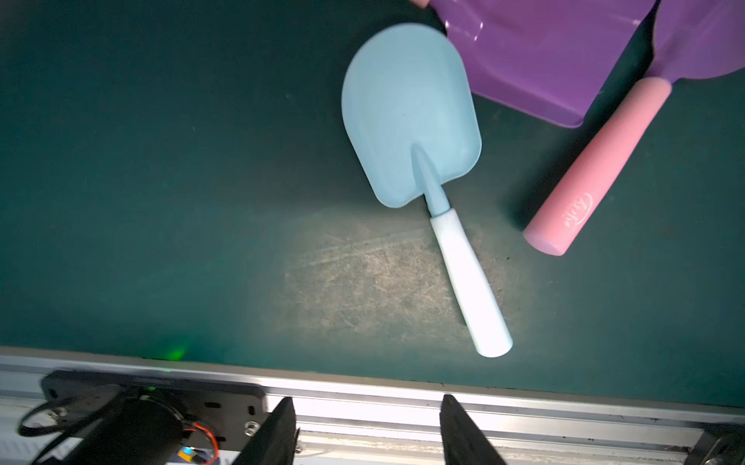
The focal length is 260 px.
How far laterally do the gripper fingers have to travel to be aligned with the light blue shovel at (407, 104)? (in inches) For the light blue shovel at (407, 104): 0.9 inches to the right.
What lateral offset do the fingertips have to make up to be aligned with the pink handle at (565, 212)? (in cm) It comes to 11.9 centimetres to the right.
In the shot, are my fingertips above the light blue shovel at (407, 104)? No.
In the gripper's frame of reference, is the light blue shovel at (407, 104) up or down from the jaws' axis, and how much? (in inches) In the gripper frame, the vertical correction needed to align with the light blue shovel at (407, 104) is 3.5 inches up.
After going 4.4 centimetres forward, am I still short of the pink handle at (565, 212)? yes
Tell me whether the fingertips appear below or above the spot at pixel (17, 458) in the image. In the image, the fingertips are above the spot at pixel (17, 458).
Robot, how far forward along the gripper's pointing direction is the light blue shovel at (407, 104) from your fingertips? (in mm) 108 millimetres along the approach axis.
